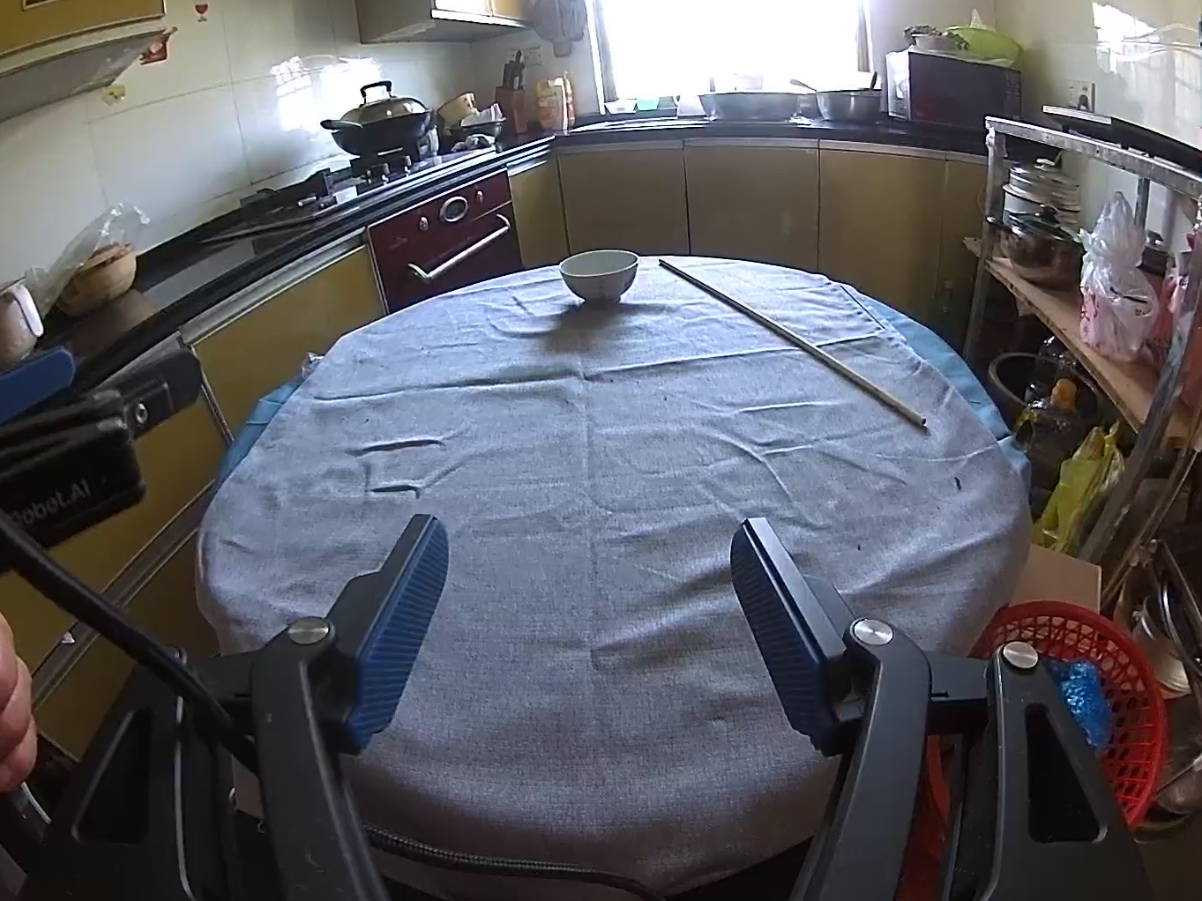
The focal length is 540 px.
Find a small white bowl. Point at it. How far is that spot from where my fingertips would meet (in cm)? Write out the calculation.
Where the fingertips would meet: pixel (588, 530), depth ≈ 12.9 cm
Small white bowl: pixel (597, 278), depth ≈ 73.3 cm
Forward = object depth - fingertip depth = 73.3 - 12.9 = 60.4 cm
Right of the fingertips ≈ 1.8 cm
Down from the fingertips ≈ -17.7 cm
Distance = √(forward² + right² + down²) = √(60.4² + 1.8² + (-17.7)²) = 63.0 cm
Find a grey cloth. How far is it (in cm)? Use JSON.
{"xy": [592, 711], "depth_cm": 27.0}
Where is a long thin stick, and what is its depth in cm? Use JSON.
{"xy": [866, 384], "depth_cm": 51.3}
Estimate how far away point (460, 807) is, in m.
0.219
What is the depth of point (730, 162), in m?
1.542
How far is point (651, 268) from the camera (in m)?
0.890
